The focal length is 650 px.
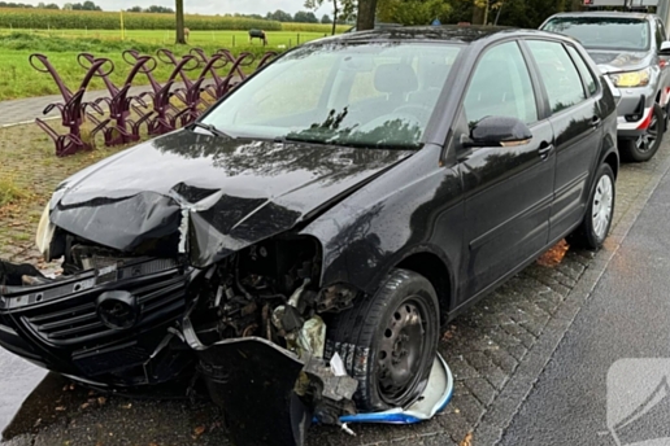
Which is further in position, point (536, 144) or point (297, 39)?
point (297, 39)

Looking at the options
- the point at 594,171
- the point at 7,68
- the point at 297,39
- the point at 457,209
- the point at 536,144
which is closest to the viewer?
the point at 457,209

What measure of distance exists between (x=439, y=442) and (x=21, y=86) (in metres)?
15.3

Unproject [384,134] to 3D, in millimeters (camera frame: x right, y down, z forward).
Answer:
(261, -464, 3368)

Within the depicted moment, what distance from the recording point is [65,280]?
2685 millimetres

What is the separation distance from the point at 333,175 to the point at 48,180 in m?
5.45

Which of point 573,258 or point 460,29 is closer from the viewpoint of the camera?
point 460,29

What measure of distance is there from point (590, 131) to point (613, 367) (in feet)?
6.24

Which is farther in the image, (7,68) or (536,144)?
(7,68)

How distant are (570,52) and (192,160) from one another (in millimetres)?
3112

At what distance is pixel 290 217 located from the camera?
2.60 metres

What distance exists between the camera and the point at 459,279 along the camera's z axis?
3320mm

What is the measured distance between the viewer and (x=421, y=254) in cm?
304

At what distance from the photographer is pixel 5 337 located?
285 centimetres

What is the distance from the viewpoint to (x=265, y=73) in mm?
4363

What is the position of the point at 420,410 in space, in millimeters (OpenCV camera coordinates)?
(404, 887, 3098)

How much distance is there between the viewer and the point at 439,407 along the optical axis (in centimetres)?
313

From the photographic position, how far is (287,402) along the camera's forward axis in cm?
240

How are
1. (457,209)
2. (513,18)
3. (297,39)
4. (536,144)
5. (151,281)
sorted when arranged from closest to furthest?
(151,281)
(457,209)
(536,144)
(513,18)
(297,39)

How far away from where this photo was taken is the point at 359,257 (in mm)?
2661

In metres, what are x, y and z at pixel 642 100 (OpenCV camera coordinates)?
(4.01, -1.60, 8.31)

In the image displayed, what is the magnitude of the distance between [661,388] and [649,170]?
19.1ft

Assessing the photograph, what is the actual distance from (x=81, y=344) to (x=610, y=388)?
2547 mm
